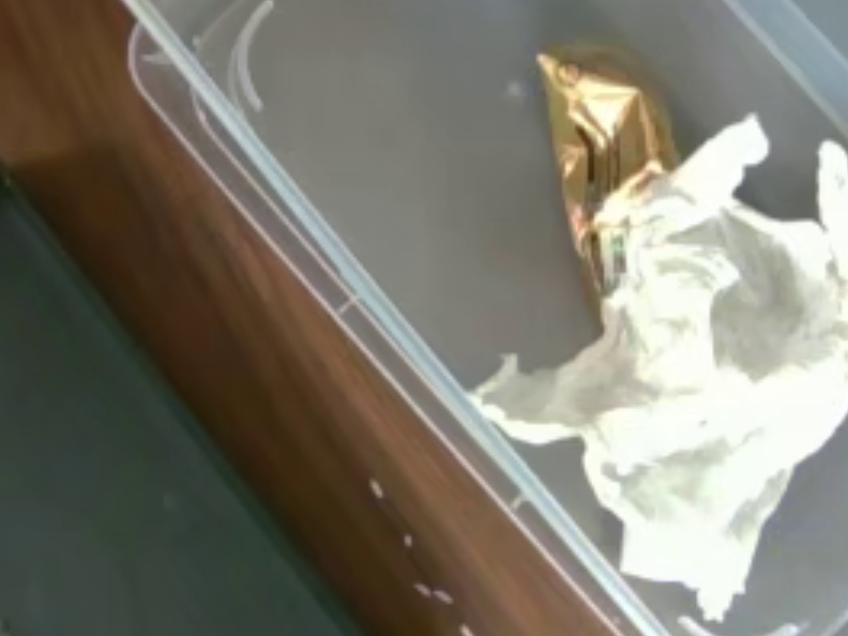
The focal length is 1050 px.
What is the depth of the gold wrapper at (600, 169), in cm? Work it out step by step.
Physical size ≈ 3.8 cm
Endpoints: (559, 178), (676, 155)
Size in the image = √((676 - 559)² + (178 - 155)²) = 119 px
Depth = focal length × physical size / size in the image = 1050 × 3.8 / 119 = 33.5 cm
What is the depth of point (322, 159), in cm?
35.4
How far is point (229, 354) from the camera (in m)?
0.346
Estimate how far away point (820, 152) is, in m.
0.362
